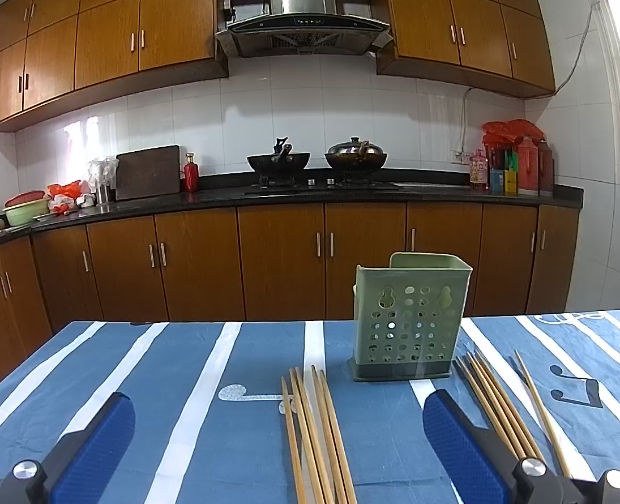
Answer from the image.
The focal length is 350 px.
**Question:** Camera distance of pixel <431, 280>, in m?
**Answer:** Roughly 0.365 metres from the viewpoint.

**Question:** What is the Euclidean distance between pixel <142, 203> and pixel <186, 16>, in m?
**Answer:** ~1.036 metres

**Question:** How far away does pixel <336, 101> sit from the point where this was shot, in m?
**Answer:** Around 1.954 metres.

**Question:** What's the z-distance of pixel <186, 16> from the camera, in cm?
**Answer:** 142.6 centimetres, roughly.

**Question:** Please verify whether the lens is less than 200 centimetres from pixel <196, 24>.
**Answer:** Yes.

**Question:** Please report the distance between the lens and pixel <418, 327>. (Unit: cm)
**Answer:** 38.3 centimetres, roughly.

